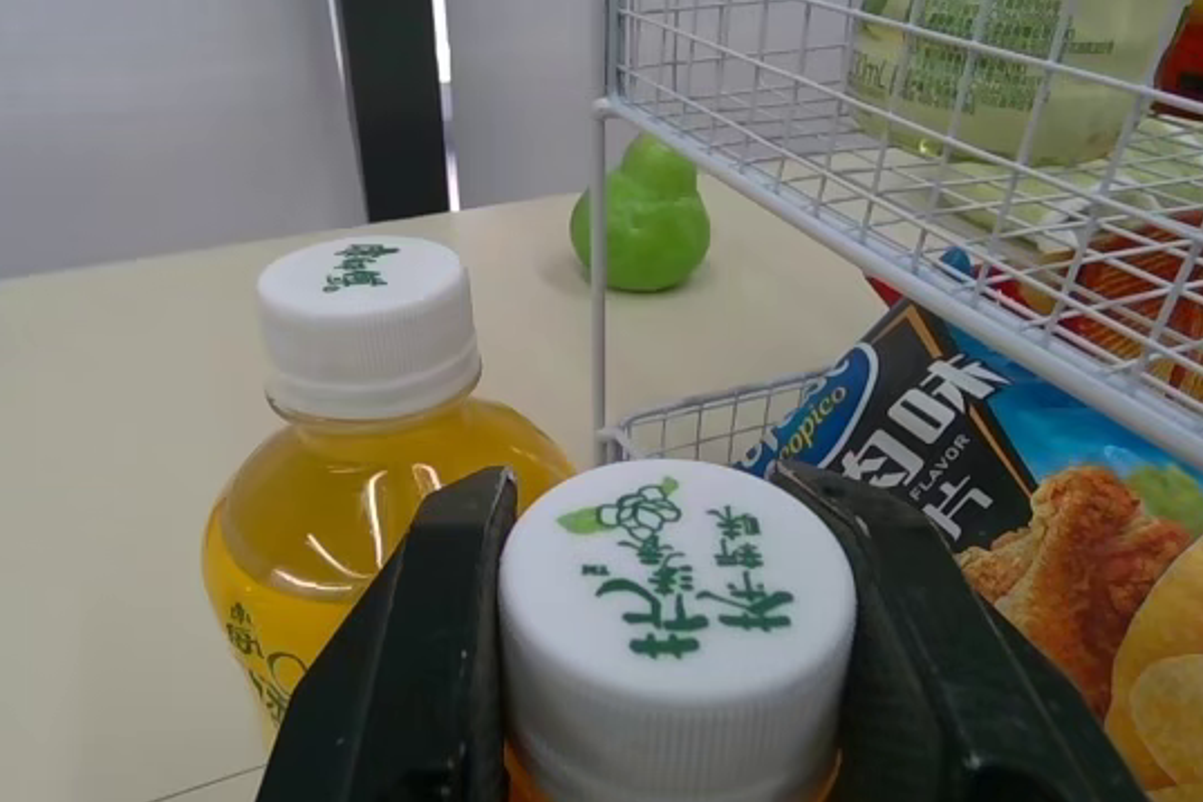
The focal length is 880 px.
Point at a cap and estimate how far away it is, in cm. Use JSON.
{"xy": [679, 599], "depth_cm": 7.1}
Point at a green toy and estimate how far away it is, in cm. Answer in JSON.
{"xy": [659, 227], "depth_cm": 44.2}
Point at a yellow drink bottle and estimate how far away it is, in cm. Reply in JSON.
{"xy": [370, 339], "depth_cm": 11.1}
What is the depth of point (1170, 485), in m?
0.159
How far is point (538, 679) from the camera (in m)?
0.068
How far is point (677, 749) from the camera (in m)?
0.064
